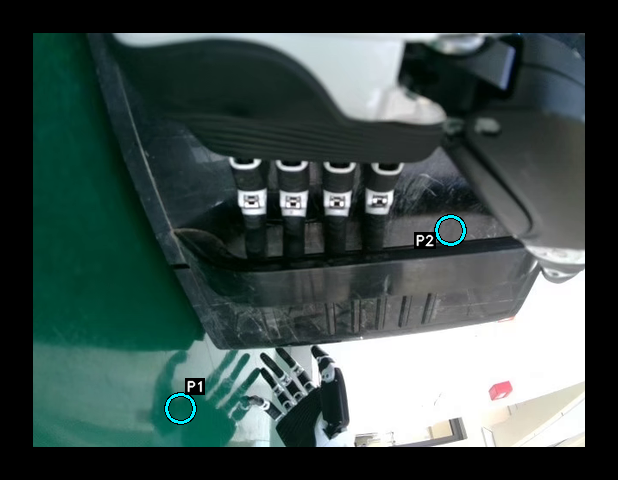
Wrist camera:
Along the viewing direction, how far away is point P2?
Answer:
17.3cm.
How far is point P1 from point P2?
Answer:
20.1cm.
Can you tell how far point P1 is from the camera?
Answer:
19.4cm.
